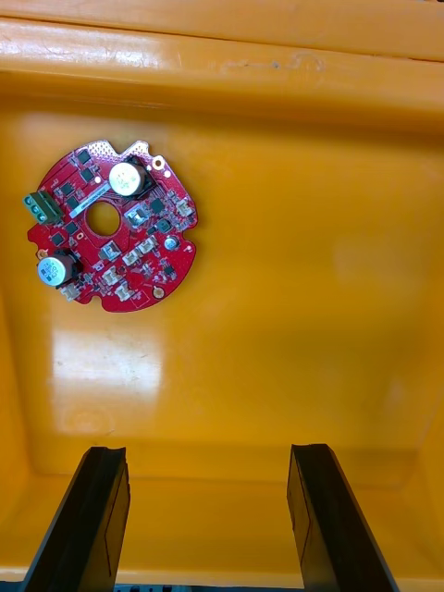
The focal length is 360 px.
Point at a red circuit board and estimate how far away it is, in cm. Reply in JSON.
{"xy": [154, 276], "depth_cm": 20.4}
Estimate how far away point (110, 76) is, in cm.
12.1
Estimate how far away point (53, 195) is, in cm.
19.5
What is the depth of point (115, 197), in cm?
19.2
